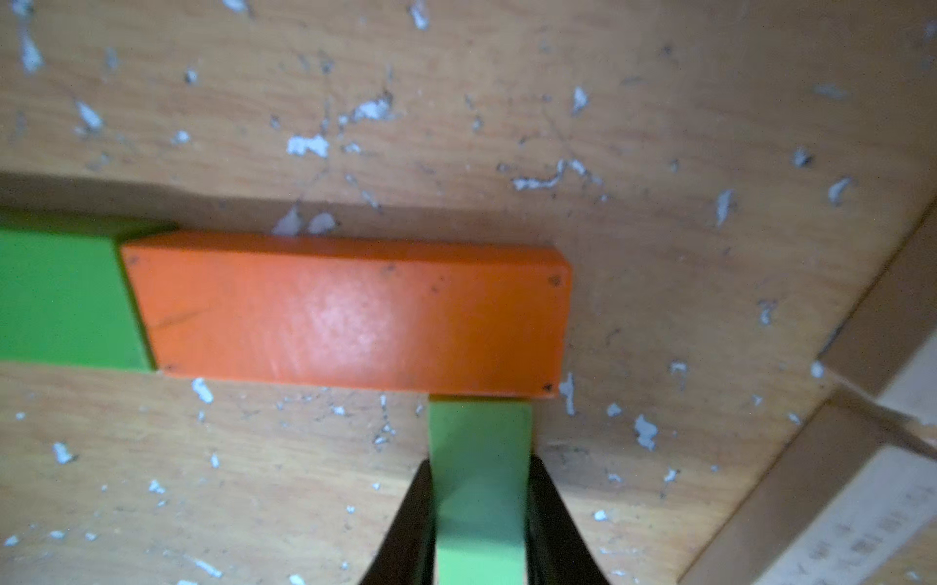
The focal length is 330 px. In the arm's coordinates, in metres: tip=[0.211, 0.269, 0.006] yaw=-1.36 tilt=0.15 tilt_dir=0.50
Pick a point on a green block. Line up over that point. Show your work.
Green block: at (479, 435)
Going straight down, the gripper lands at: (476, 476)
Gap right in the image ≈ 0.002 m
Gap up in the image ≈ 0.022 m
Image right, in the arm's axes = (cos(yaw), sin(yaw)) = (cos(-1.36), sin(-1.36)) = (0.209, -0.978)
Image up, in the arm's axes = (-sin(yaw), cos(yaw)) = (0.978, 0.209)
Move = gap right * image right + gap up * image up = 0.002 * (0.209, -0.978) + 0.022 * (0.978, 0.209) = (0.022, 0.003) m
New position = tip + move = (0.211, 0.269) + (0.022, 0.003) = (0.233, 0.272) m
Distance to move = sqrt(0.022^2 + 0.003^2) = 0.022 m
Lined up before moving (within 0.02 m)? 0.022 >= 0.02, so no
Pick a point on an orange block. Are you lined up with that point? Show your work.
Orange block: at (355, 314)
Going straight down, the gripper lands at: (476, 476)
Gap right in the image ≈ -0.025 m
Gap up in the image ≈ 0.052 m
Image right, in the arm's axes = (cos(yaw), sin(yaw)) = (cos(-1.36), sin(-1.36)) = (0.209, -0.978)
Image up, in the arm's axes = (-sin(yaw), cos(yaw)) = (0.978, 0.209)
Move = gap right * image right + gap up * image up = -0.025 * (0.209, -0.978) + 0.052 * (0.978, 0.209) = (0.046, 0.035) m
New position = tip + move = (0.211, 0.269) + (0.046, 0.035) = (0.257, 0.304) m
Distance to move = sqrt(0.046^2 + 0.035^2) = 0.058 m
Lined up (within 0.02 m)? 0.058 >= 0.02, so no
